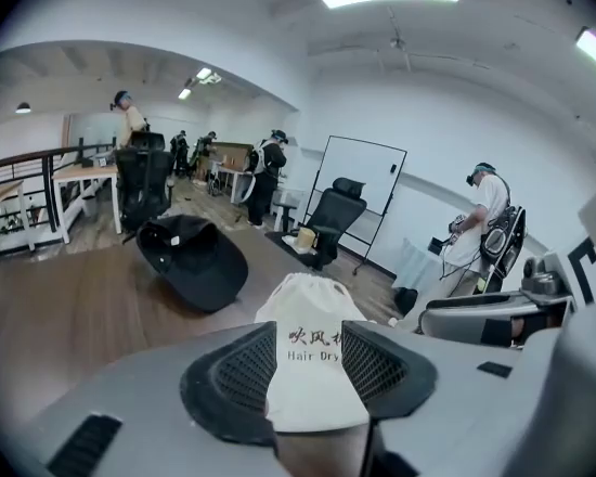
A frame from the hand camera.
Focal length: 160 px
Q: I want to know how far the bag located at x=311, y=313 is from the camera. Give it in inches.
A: 10.1 in
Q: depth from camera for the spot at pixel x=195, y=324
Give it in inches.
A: 9.8 in
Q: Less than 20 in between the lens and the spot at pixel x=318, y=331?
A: yes
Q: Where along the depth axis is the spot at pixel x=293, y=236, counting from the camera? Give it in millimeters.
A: 1435 mm
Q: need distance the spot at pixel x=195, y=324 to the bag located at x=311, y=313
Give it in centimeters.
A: 21.0 cm
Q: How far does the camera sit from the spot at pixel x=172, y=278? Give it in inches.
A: 12.2 in
